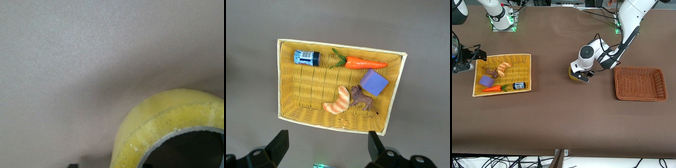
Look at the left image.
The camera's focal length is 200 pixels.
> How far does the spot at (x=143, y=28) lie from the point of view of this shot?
145 mm from the camera.
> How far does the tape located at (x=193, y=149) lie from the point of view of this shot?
152 mm from the camera.
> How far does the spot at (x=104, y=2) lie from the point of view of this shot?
145 mm from the camera.
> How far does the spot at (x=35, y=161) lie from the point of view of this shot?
163 mm from the camera.
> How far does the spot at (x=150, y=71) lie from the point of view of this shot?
148 mm from the camera.
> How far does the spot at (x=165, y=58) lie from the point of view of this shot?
146 mm from the camera.
